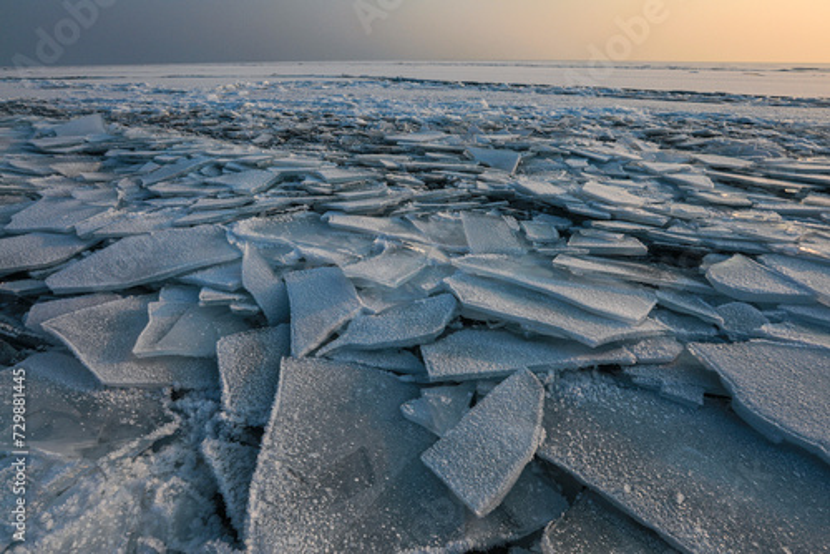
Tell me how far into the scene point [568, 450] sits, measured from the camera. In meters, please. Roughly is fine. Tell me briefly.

Point [568, 450] appears at a camera distance of 1.3 meters.

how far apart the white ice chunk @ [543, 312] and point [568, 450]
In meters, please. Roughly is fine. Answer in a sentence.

The estimated distance from point [568, 450] to the white ice chunk @ [543, 312] is 0.5 meters.

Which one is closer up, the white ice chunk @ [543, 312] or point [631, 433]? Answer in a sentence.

Measured from the camera, the closer of the white ice chunk @ [543, 312] and point [631, 433] is point [631, 433].

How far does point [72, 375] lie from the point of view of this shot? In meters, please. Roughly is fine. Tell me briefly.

The depth at point [72, 375] is 1.6 meters.

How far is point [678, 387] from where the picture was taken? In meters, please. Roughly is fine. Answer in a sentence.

Relative to the camera, point [678, 387] sits at a depth of 1.5 meters.

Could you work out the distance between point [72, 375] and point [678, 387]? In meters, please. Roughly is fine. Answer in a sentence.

A straight line from point [72, 375] to point [678, 387] would be 1.9 meters long.

